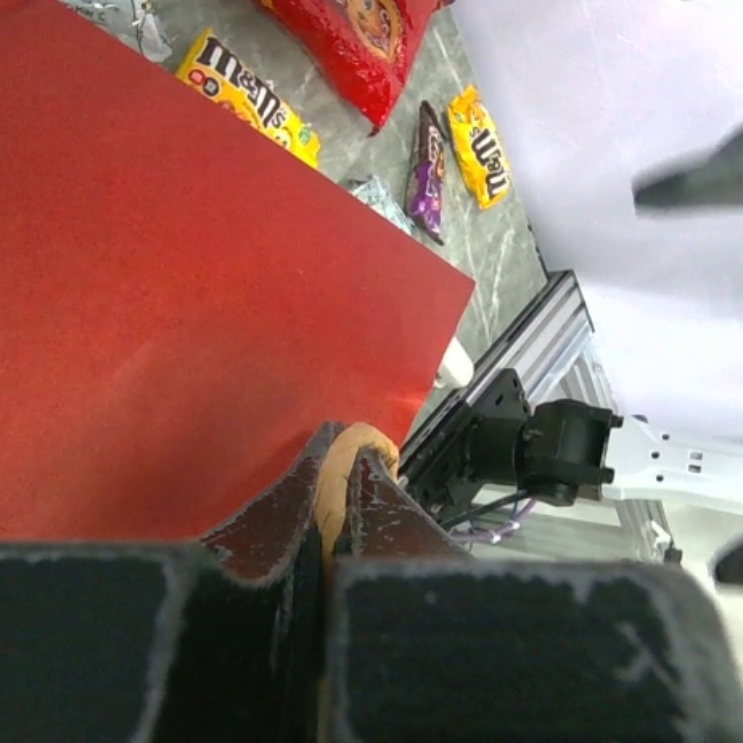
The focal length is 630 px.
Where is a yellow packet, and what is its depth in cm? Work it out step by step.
Location: (475, 135)
Endpoints: (458, 95), (497, 201)
Span in the image = √((497 - 458)² + (201 - 95)²) = 113 px
Physical span ≈ 10.9 cm
Distance from the camera = focal length × physical span / span in the image = 630 × 10.9 / 113 = 60.8 cm
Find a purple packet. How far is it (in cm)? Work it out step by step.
Location: (425, 195)
Endpoints: (423, 230), (426, 101)
Span in the image = √((426 - 423)² + (230 - 101)²) = 129 px
Physical span ≈ 12.0 cm
Distance from the camera = focal length × physical span / span in the image = 630 × 12.0 / 129 = 58.6 cm
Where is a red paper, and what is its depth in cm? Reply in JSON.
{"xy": [124, 301], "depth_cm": 17.4}
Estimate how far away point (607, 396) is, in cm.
85.5
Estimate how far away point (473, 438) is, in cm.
61.2
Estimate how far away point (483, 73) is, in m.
0.713
